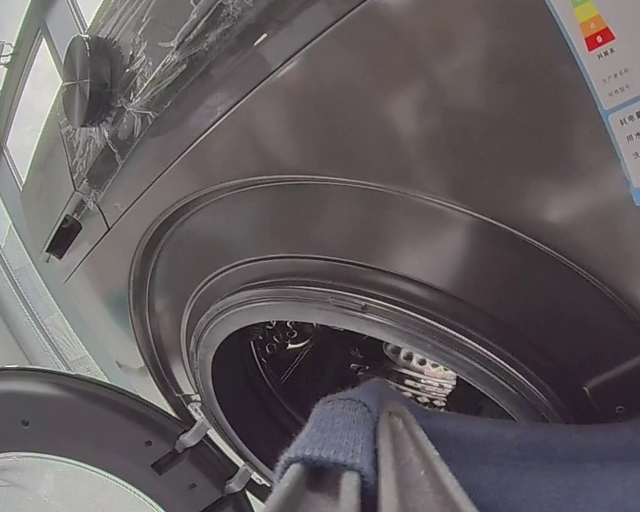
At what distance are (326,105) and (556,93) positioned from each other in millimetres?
95

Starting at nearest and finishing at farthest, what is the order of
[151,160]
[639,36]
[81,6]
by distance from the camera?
1. [639,36]
2. [151,160]
3. [81,6]

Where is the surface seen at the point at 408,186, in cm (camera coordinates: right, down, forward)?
(3.9, -3.0, 15.7)

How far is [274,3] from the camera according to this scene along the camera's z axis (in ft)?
0.456

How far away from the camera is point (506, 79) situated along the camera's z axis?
0.381 feet

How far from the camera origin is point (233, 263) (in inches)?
9.86

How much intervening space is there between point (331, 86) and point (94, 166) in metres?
0.205

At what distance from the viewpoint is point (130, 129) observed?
0.216 meters

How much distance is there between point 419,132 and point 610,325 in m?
0.127

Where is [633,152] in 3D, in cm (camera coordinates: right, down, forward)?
(11.5, -3.5, 10.5)

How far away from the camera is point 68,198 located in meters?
0.293

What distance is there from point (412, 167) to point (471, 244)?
0.146 ft

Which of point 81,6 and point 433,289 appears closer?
point 433,289

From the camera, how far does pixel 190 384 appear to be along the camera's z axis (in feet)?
1.239

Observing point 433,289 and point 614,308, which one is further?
point 433,289

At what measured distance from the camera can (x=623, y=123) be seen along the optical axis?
0.102 meters

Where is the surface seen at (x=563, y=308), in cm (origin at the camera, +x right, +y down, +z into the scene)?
(11.1, 2.7, 15.0)

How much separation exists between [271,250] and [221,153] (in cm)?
6.5

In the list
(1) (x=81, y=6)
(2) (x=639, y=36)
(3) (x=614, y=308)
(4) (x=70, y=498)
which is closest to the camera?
(2) (x=639, y=36)

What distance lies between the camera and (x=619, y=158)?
0.356 feet

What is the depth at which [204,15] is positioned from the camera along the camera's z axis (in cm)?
15.7
